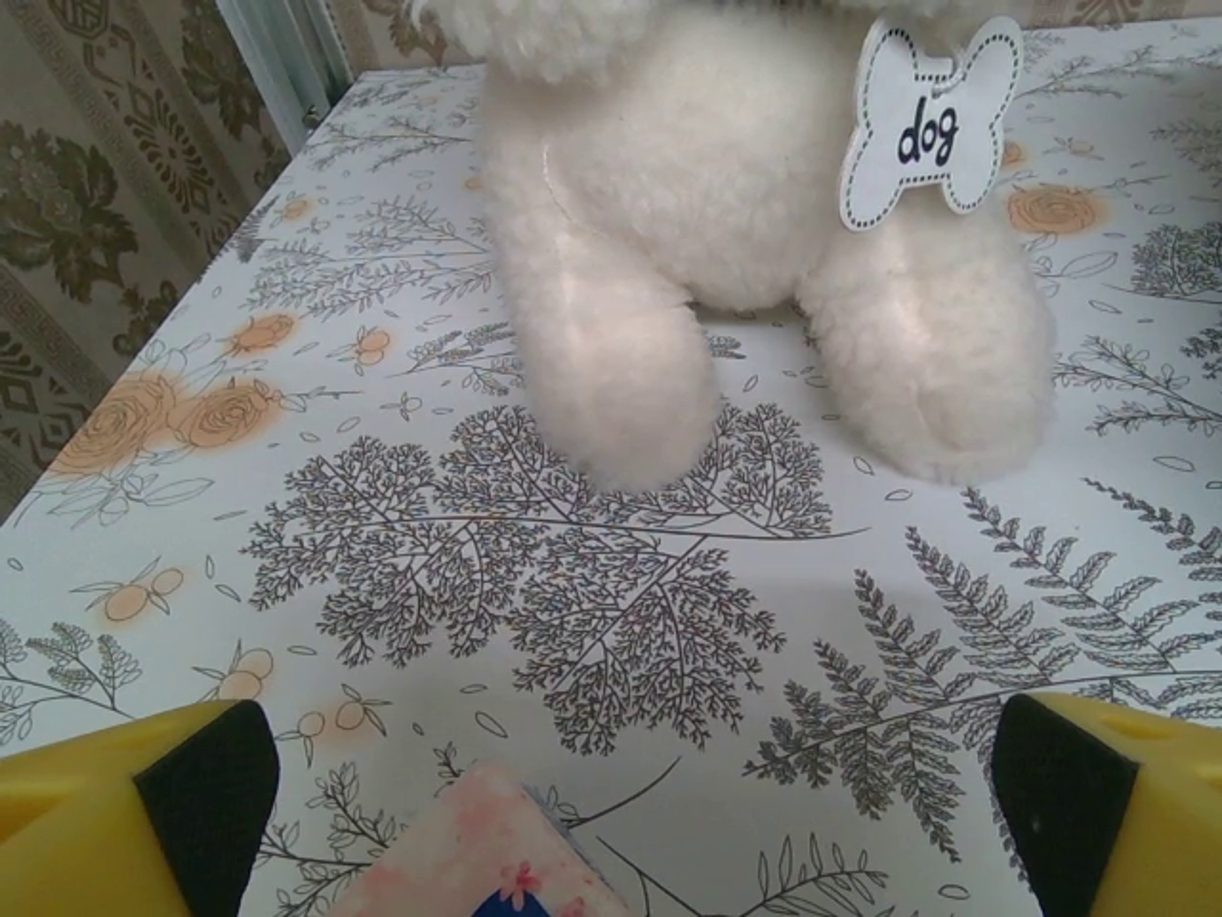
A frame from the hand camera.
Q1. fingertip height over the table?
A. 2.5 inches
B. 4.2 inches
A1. A

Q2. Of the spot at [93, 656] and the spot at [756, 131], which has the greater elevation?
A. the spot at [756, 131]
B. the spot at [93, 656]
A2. A

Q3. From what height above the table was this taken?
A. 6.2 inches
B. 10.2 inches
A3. A

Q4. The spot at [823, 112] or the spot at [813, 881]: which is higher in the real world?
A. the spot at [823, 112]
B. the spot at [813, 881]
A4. A

